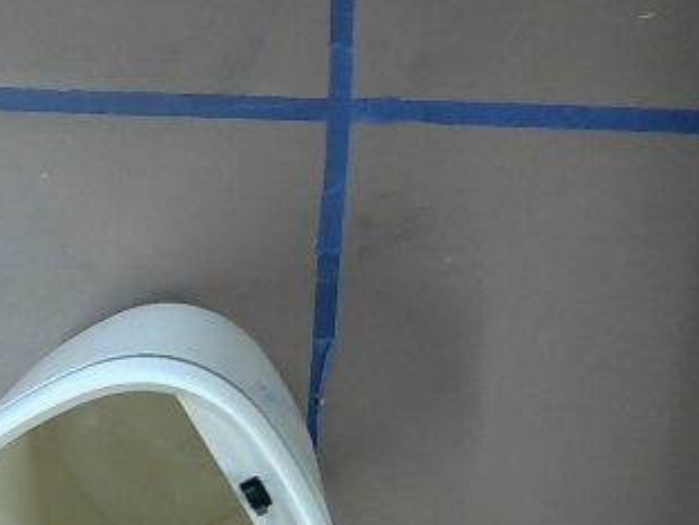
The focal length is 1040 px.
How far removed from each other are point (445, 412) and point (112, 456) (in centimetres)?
15.5

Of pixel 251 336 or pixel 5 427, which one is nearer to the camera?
pixel 5 427

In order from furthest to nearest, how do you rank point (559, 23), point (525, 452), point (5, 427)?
point (525, 452) → point (559, 23) → point (5, 427)

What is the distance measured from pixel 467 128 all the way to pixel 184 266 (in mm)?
136

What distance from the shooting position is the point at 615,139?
46.5 centimetres

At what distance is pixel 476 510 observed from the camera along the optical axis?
1.605ft

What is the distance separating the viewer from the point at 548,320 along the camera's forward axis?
47.6 centimetres

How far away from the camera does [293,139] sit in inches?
17.85

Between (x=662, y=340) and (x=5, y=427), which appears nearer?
(x=5, y=427)

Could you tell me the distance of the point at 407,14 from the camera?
0.45 metres

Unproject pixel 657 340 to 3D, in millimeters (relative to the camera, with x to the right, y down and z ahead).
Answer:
(136, 36, 482)

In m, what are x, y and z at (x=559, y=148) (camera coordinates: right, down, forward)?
(0.089, -0.048, 0.463)

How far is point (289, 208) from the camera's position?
45.8 cm

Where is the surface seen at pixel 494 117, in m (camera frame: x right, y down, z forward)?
(0.061, -0.061, 0.459)

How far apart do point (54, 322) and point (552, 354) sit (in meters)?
0.23

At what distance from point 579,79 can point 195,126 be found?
163mm

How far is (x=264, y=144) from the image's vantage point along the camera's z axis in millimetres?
453

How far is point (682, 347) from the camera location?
1.585ft

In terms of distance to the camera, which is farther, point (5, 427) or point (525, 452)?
point (525, 452)

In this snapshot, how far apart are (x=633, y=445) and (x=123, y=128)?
271 mm

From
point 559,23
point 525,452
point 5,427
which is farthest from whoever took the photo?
point 525,452

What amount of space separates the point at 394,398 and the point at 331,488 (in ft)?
0.17

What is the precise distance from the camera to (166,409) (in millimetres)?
465
